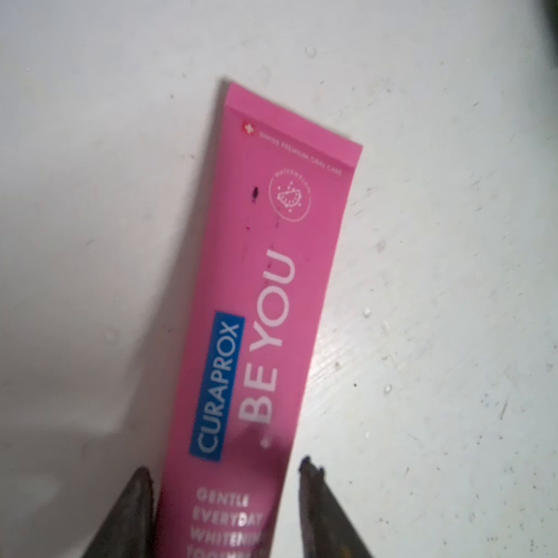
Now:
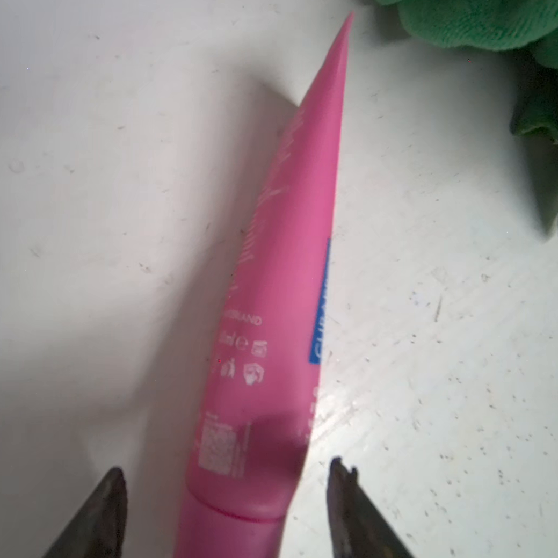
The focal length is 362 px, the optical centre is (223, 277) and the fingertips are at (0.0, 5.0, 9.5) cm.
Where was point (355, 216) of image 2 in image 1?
[442, 327]
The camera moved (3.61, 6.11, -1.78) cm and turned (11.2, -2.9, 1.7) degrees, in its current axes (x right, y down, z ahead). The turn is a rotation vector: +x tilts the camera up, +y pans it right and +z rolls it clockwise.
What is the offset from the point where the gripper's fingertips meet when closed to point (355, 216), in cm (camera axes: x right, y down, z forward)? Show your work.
Same point in image 1: (442, 327)
Lens distortion: small
Corrected for the turn = (442, 327) rotated by (-11.2, 2.9, -1.7) degrees = (482, 398)
Shift in y = 398 - 216 = 182 px
Pixels from centre = 398 - 277 = 121 px
Depth = (focal length · move down - pixels from centre · move ahead) / shift = (362 · 6.11 - 121 · (-1.78)) / 182 = (2211.82 - (-215.38)) / 182 = 2427.2 / 182 = 13.3 cm
Right of the camera = (x - centre x) · depth / focal length = (355 - 223) · 13.3 / 362 = 4.8 cm
Down from the camera = (y - centre y) · depth / focal length = (216 - 277) · 13.3 / 362 = -2.2 cm
Offset = (right, down, depth) - fingertips = (4.8, -2.2, 13.3) - (0.0, 5.0, 9.5) = (4.8, -7.2, 3.8) cm
Between the fingers? no
